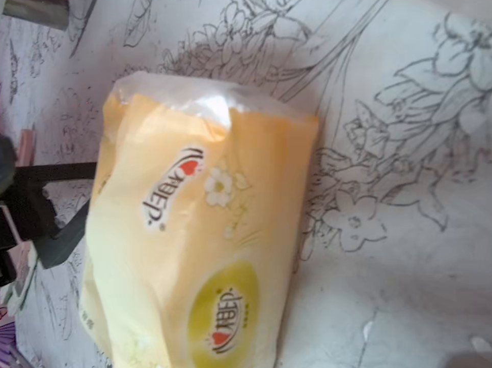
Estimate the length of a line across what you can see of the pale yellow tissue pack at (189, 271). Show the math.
Physical size ≈ 7.3 cm
Edges: (87, 253), (287, 290)
Apparent size = sqrt((287 - 87)^2 + (290 - 253)^2) = 203 px
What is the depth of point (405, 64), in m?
0.10
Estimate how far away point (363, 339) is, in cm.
11.4
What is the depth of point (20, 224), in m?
0.22
